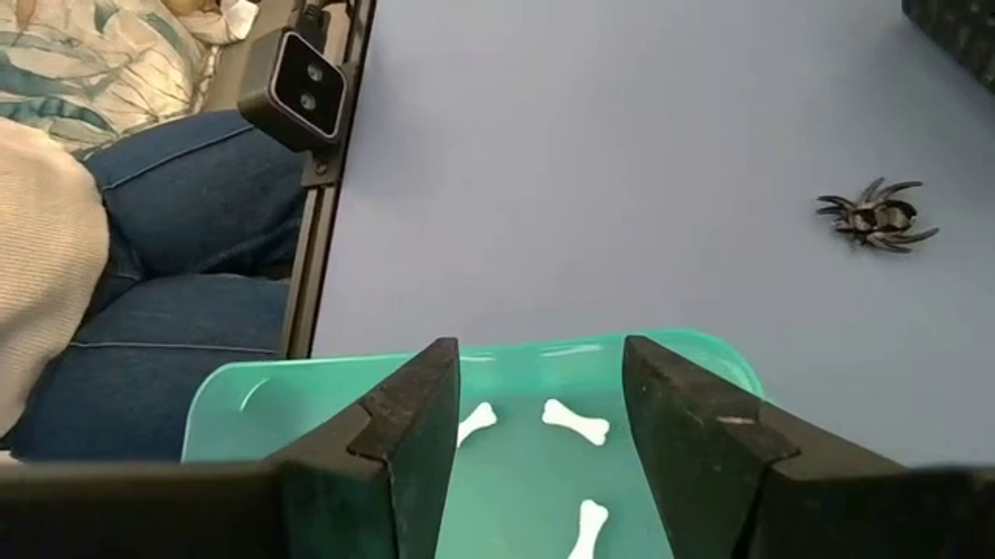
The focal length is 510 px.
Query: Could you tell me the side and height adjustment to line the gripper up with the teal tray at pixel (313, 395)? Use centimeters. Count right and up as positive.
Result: -8.7, -6.5
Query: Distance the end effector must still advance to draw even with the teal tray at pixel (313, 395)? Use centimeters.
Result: 8.7
